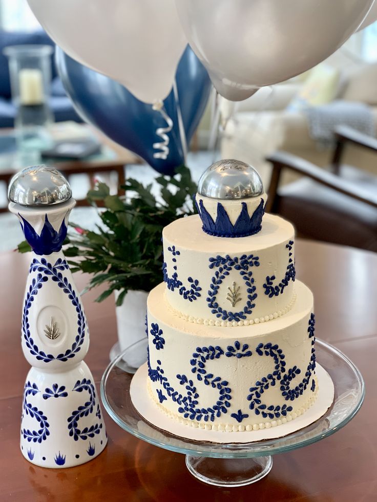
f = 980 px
[request] How much is the width of the blue crown cake topper at (231,199)? No need to be exact.
[reply] I'd say 78 mm.
[request] What would a ruler say the two-tier white cake at (231,314) is, lengthwise? No need to be exact.
[reply] That's around 305 mm.
[request] What does the two-tier white cake at (231,314) measure across? No need to be exact.
[reply] 185 mm, roughly.
[request] The white ceramic decanter at (53,331) is how far from the camera? No need to be exact.
[reply] Roughly 1141 mm.
[request] which one closer to camera, the blue balloon at (139,113) or the silver dome on cake topper at (230,181)?
[reply] The silver dome on cake topper is the nearer one.
[request] Along whichever side is longest, how long is the silver dome on cake topper at (230,181)? No need to be exact.
[reply] It measures roughly 70 mm.
[request] How long is the white ceramic decanter at (53,331) please? No need to be exact.
[reply] I make the white ceramic decanter at (53,331) about 354 mm.
